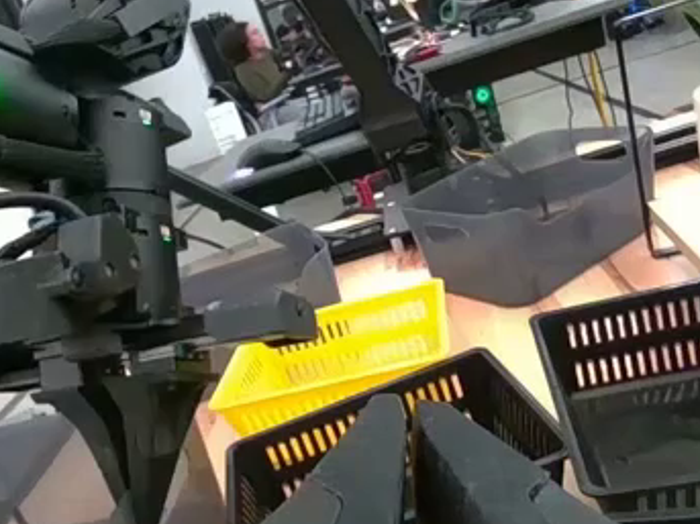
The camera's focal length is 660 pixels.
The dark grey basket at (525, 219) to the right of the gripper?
Yes
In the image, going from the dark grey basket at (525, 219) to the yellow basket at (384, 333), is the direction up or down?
Down
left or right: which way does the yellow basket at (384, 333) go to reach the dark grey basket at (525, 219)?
Right
